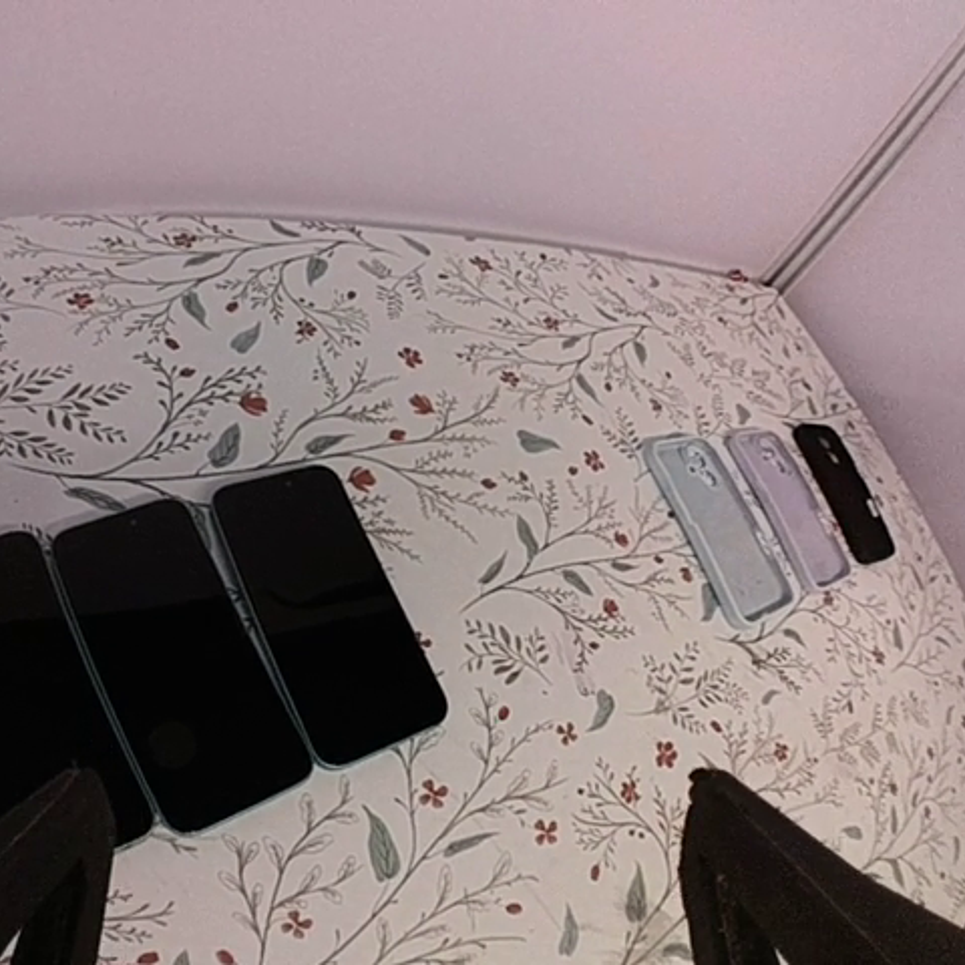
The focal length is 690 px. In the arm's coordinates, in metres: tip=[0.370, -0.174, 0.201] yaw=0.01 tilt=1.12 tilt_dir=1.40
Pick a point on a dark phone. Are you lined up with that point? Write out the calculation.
Dark phone: at (7, 678)
Going straight down, the gripper lands at: (228, 872)
Error right in the image ≈ -0.101 m
Error up in the image ≈ 0.064 m
Image right, in the arm's axes = (cos(yaw), sin(yaw)) = (cos(0.01), sin(0.01)) = (1.000, 0.010)
Image up, in the arm's axes = (-sin(yaw), cos(yaw)) = (-0.010, 1.000)
Move = error right × image right + error up × image up = -0.101 × (1.000, 0.010) + 0.064 × (-0.010, 1.000) = (-0.102, 0.063) m
Target = tip + move = (0.370, -0.174) + (-0.102, 0.063) = (0.268, -0.111) m
Distance to move = √((-0.102)² + 0.063²) = 0.120 m
Lined up (within 0.02 m)? 0.120 ≥ 0.02, so no
